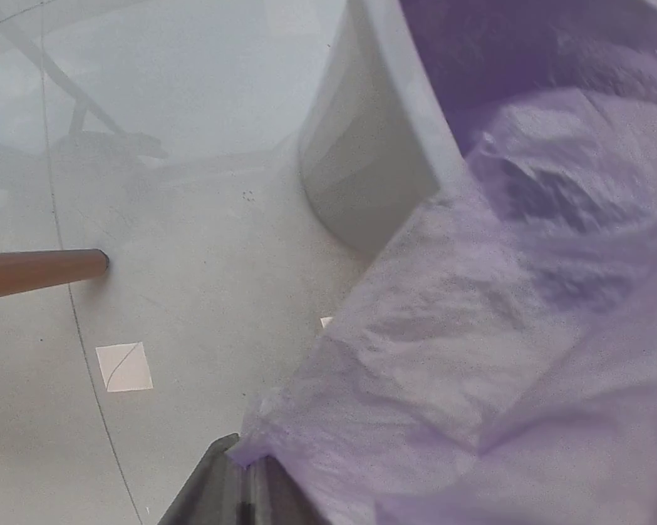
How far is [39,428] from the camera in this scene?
0.25 metres

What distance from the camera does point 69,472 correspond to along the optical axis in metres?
0.26

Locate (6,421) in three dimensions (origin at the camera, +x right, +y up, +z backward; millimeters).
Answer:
(-372, -196, -236)

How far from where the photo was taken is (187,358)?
0.944ft

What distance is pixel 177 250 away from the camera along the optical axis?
0.908ft

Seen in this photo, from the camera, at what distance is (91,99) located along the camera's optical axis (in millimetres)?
240

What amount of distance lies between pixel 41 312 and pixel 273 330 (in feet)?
0.80

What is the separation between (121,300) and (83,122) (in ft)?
0.60

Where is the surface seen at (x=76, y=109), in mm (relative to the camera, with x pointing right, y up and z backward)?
(-234, 157, -237)

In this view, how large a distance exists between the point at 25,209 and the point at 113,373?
0.642ft

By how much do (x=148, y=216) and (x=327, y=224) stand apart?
16.7 cm

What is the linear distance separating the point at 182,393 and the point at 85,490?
209mm

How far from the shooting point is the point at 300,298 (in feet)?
1.02

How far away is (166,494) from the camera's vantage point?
0.29 metres

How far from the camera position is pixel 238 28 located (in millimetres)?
271

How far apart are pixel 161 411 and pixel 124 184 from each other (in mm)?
236

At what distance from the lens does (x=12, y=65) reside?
207mm

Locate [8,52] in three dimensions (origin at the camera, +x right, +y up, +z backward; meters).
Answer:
(-0.326, 0.244, -0.203)
